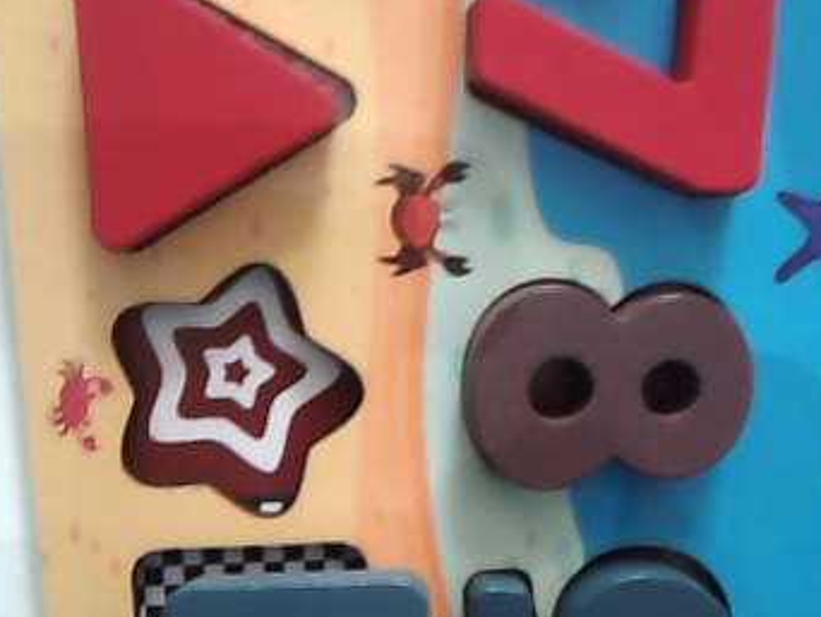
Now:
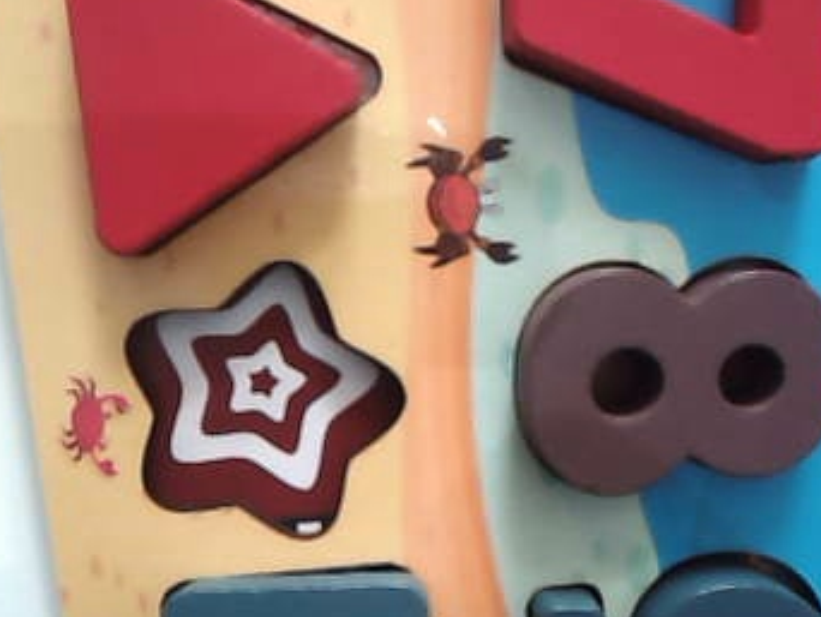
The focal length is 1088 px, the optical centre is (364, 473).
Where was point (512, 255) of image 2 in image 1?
[465, 269]
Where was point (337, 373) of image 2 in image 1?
[303, 367]
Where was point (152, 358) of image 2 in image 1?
[136, 346]
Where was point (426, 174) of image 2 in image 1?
[391, 191]
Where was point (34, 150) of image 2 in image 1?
[38, 150]
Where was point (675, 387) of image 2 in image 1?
[603, 395]
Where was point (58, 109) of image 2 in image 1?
[62, 115]
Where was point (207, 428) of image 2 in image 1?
[183, 411]
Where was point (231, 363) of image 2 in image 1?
[208, 353]
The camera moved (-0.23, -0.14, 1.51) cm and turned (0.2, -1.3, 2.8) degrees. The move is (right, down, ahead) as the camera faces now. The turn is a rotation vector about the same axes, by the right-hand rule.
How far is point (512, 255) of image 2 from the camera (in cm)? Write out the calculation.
In image 1: (465, 269)
Lens distortion: small
Without the rotation = (465, 269) rotated by (-0.2, 1.3, -2.8) degrees = (480, 267)
Disparity in x = 480 - 512 = -32 px
Pixels from centre = 480 - 364 = 116 px
Depth = (focal length * move right - pixels from centre * move ahead) / disparity = (1088 * (-0.23) - 116 * 1.51) / (-32) = (-250.24 - 175.16) / (-32) = -425.4 / (-32) = 13.3 cm
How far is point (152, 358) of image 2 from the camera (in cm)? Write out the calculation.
In image 1: (136, 346)
Lens distortion: small
Without the rotation = (136, 346) rotated by (-0.2, 1.3, -2.8) degrees = (156, 361)
Disparity in x = 156 - 152 = 4 px, too small to triangulate
Depth ≈ 14.4 cm
